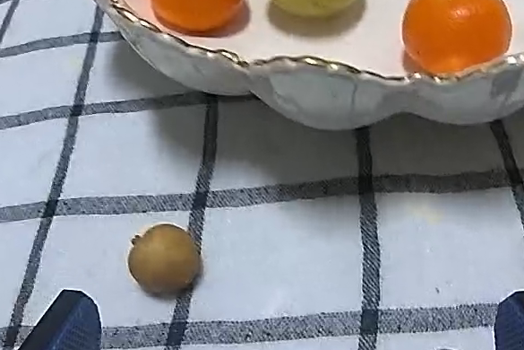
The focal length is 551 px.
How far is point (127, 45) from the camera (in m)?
0.262
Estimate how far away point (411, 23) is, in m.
0.212
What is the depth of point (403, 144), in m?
0.215
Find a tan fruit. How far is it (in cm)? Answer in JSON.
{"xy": [165, 258], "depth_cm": 16.9}
